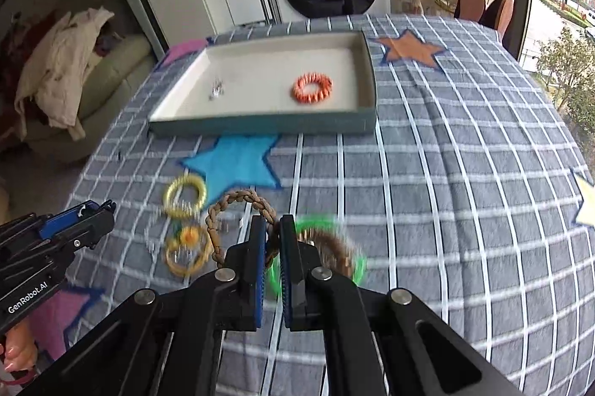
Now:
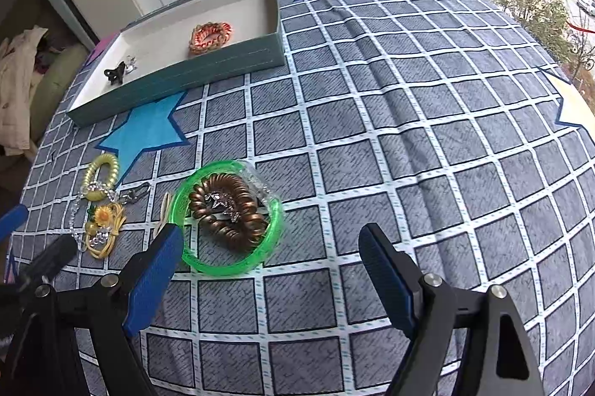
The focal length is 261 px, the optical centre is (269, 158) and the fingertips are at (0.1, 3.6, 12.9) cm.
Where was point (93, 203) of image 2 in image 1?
[174, 220]
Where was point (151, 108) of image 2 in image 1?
[242, 143]
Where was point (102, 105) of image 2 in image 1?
[191, 125]
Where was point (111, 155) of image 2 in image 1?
[198, 178]
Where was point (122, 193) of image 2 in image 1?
[210, 220]
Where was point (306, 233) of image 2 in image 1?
[378, 286]
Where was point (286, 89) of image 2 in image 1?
[374, 161]
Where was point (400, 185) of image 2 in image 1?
[448, 260]
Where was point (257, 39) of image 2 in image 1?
[361, 112]
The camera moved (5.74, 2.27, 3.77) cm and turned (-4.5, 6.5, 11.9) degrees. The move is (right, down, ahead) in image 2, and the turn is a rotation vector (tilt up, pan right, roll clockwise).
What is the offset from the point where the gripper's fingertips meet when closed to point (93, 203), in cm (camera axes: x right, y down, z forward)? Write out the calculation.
In image 1: (174, 220)
Lens distortion: too large to triangulate
Depth ≈ 21.0 cm
Right of the camera ≈ -17.2 cm
Down from the camera ≈ 4.4 cm
From the fingertips = (right, down, depth) − fingertips = (-17.2, 4.4, 21.0) − (0.1, 3.6, 12.9) = (-17.3, 0.8, 8.1) cm
Between the fingers? no
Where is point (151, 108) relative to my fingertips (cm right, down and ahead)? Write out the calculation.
In image 1: (242, 143)
Lens distortion: too large to triangulate
Depth ≈ 25.7 cm
Right of the camera ≈ -12.7 cm
Down from the camera ≈ -5.4 cm
From the fingertips = (right, down, depth) − fingertips = (-12.7, -5.4, 25.7) − (0.1, 3.6, 12.9) = (-12.8, -9.0, 12.8) cm
Between the fingers? no
